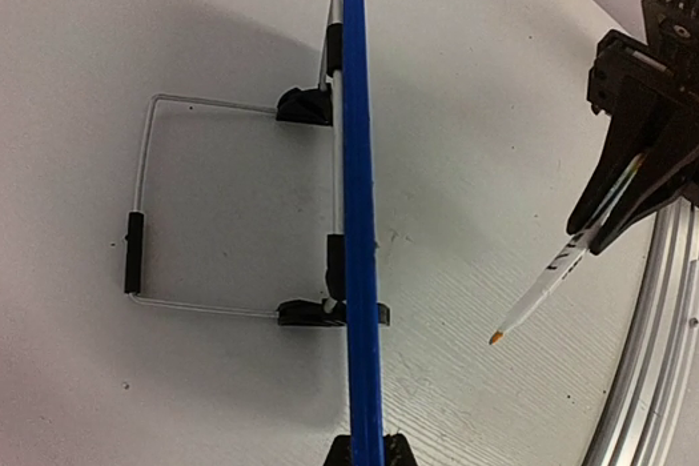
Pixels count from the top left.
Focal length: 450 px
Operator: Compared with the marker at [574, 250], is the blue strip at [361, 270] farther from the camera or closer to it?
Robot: closer
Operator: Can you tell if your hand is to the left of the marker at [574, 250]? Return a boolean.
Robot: true
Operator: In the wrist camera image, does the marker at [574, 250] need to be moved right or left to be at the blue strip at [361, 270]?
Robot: left
